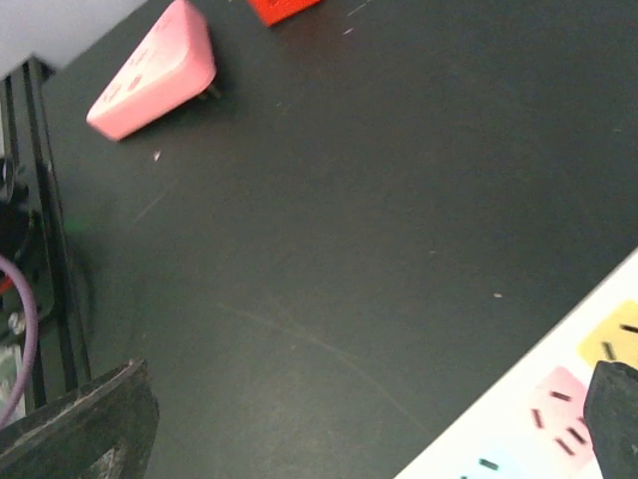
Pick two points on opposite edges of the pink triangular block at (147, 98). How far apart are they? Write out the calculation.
True size ≈ 13.9 cm
Opposite edges: (116, 140), (205, 24)
Size in pixels = √((205 − 116)² + (140 − 24)²) = 146 px
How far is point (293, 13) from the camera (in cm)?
43.0
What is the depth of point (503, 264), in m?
0.259
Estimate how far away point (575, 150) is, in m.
0.271
